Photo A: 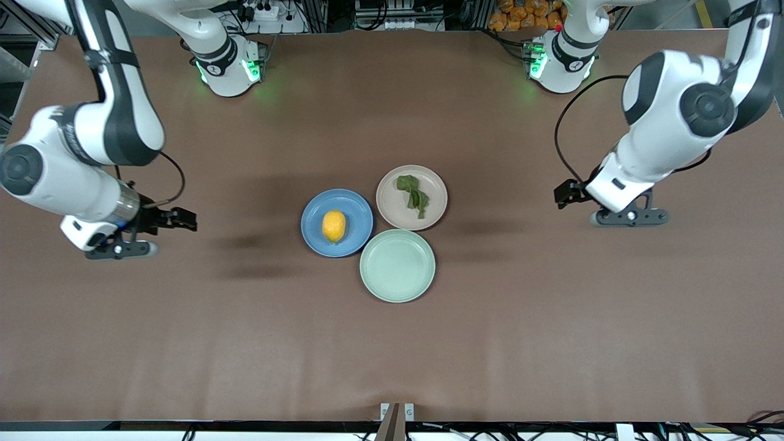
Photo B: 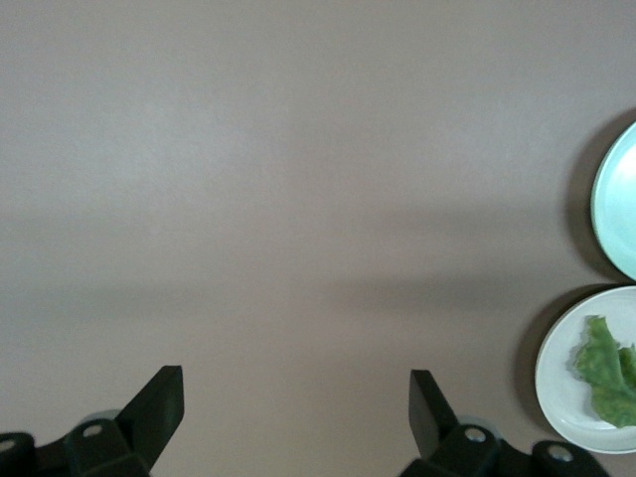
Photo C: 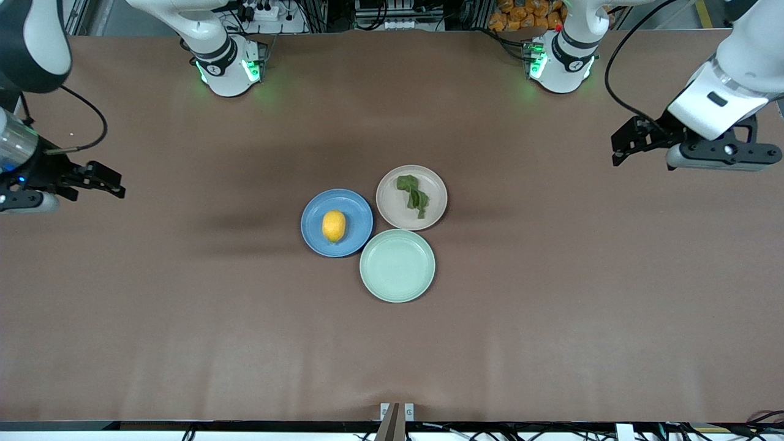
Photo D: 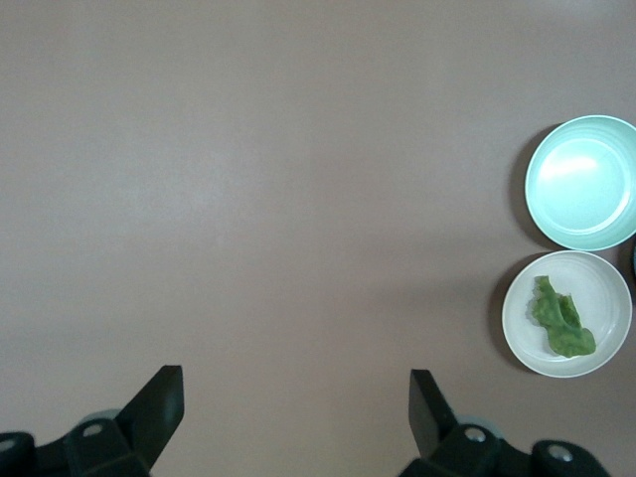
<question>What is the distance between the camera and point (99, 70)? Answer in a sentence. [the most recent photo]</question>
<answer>Point (99, 70) sits about 559 millimeters away.</answer>
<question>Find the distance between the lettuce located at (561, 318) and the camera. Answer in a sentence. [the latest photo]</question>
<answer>It's about 563 millimeters away.</answer>
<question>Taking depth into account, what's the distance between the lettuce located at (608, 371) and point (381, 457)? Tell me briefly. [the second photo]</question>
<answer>~270 millimeters</answer>
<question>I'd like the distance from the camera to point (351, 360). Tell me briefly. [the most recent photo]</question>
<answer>Around 606 millimeters.</answer>
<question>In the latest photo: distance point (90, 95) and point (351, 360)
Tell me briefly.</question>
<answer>About 559 millimeters apart.</answer>
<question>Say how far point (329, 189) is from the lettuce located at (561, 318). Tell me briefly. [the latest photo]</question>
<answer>393 millimeters or so.</answer>
